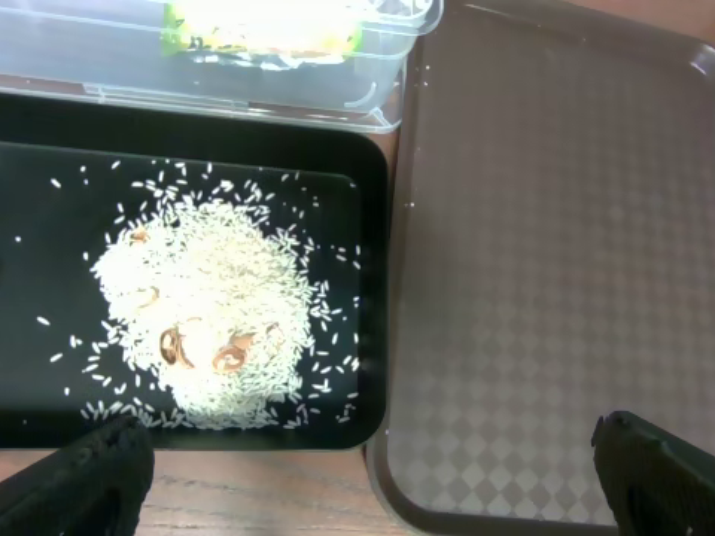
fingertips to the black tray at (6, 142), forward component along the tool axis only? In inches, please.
9.0in
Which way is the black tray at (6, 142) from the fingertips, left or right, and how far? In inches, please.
8.8in to the left
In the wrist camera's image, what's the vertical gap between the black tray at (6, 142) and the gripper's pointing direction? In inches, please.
0.5in up
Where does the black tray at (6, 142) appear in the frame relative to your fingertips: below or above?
above
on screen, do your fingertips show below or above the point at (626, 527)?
above
